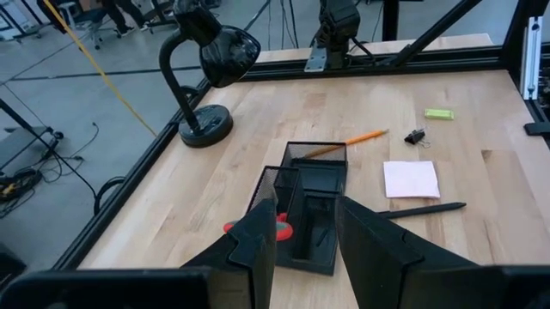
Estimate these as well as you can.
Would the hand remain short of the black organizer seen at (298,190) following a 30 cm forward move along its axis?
no
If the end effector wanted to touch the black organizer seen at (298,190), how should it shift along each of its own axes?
1.8 cm to the right / 11.9 cm down / 25.1 cm forward
